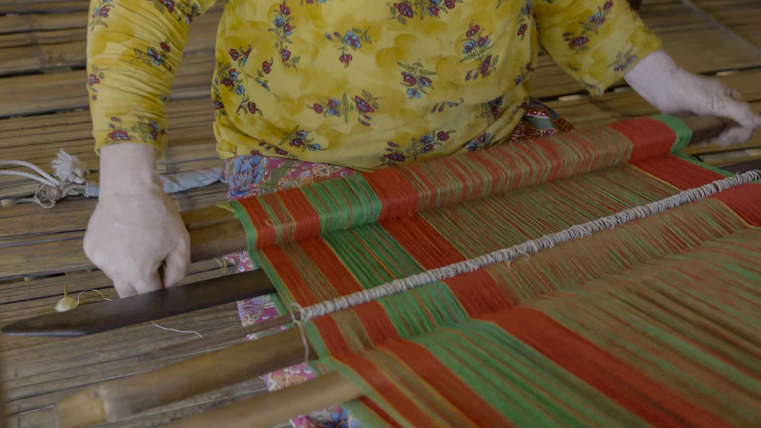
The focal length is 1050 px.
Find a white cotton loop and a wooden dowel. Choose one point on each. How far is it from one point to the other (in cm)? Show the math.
White cotton loop: at (300, 327), depth ≈ 114.7 cm
Wooden dowel: at (214, 340), depth ≈ 112.1 cm
Difference in the image plane ≈ 9.0 cm
Depth difference = 114.7 − 112.1 = 2.6 cm
Total distance = √(difference in the image plane² + depth difference²) = √(9.0² + 2.6²) = 9.4 cm
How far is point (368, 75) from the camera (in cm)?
152.6
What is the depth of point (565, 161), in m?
1.485
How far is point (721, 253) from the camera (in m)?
1.306
